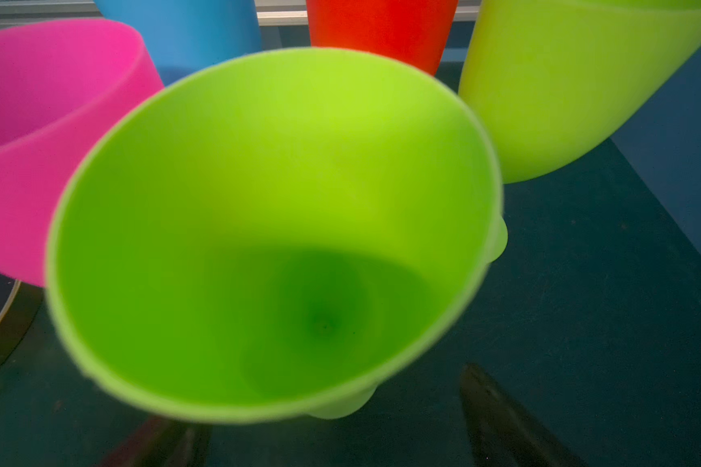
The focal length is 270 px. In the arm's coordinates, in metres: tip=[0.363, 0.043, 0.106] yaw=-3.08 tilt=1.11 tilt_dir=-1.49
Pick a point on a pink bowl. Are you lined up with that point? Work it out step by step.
Pink bowl: pixel (39, 85)
Spot straight below the gripper: (334, 405)
Gap right in the picture ≈ -0.115 m
Gap up in the picture ≈ 0.092 m
Picture right, in the arm's axes = (cos(yaw), sin(yaw)) = (cos(-3.08), sin(-3.08)) = (-0.998, -0.062)
Picture up, in the arm's axes = (-sin(yaw), cos(yaw)) = (0.062, -0.998)
Move = gap right × picture right + gap up × picture up = -0.115 × (-0.998, -0.062) + 0.092 × (0.062, -0.998) = (0.120, -0.085) m
Target = tip + move = (0.363, 0.043) + (0.120, -0.085) = (0.483, -0.042) m
Distance to move = √(0.120² + (-0.085)²) = 0.147 m
Lined up (within 0.02 m)? 0.147 ≥ 0.02, so no
